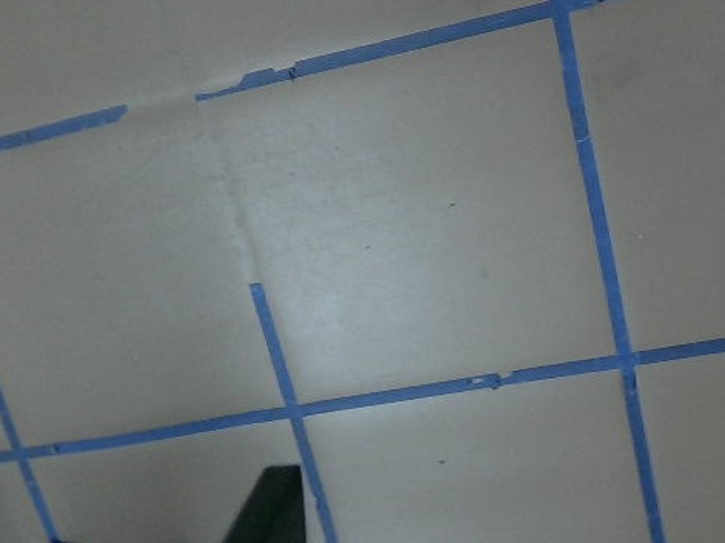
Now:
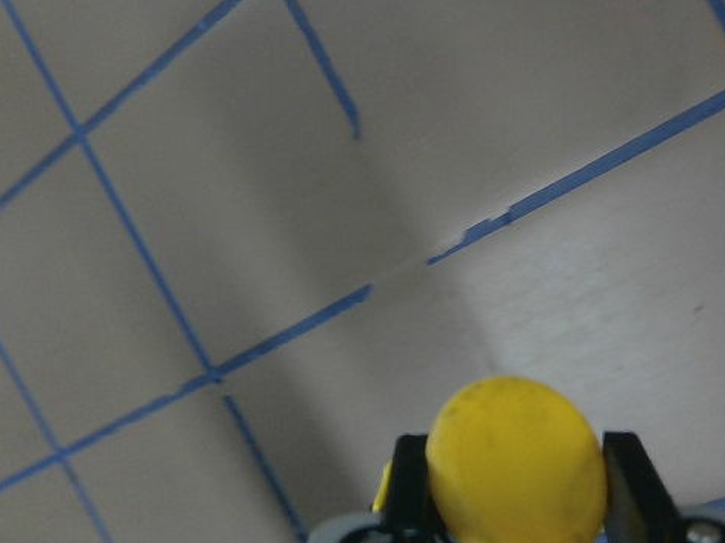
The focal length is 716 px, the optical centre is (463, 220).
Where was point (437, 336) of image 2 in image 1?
[189, 178]
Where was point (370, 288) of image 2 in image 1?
[125, 110]
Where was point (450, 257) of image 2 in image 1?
[222, 98]
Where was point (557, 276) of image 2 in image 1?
[328, 144]
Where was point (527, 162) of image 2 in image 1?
[327, 22]
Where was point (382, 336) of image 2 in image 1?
[127, 165]
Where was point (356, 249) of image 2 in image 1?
[119, 66]
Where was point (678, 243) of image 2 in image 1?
[448, 139]
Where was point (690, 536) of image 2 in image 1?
on the gripper
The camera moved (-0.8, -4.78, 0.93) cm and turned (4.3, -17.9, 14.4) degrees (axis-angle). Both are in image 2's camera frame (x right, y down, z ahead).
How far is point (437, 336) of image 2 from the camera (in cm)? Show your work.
Same point in image 1: (189, 178)
Lens distortion: small
Without the rotation = (189, 178) rotated by (-4.3, 17.9, -14.4) degrees = (428, 271)
Parallax in y = 271 - 336 = -65 px
Pixels from centre = 271 - 220 = 51 px
Depth = (focal length · move down - pixels from centre · move ahead) / parallax = (716 · (-4.78) - 51 · 0.93) / (-65) = (-3422.48 - 47.43) / (-65) = -3469.91 / (-65) = 53.4 cm
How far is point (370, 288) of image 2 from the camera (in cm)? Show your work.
Same point in image 1: (125, 110)
Lens distortion: small
Without the rotation = (125, 110) rotated by (-4.3, 17.9, -14.4) degrees = (361, 224)
Parallax in y = 224 - 288 = -64 px
Pixels from centre = 224 - 220 = 4 px
Depth = (focal length · move down - pixels from centre · move ahead) / parallax = (716 · (-4.78) - 4 · 0.93) / (-64) = (-3422.48 - 3.72) / (-64) = -3426.2 / (-64) = 53.5 cm
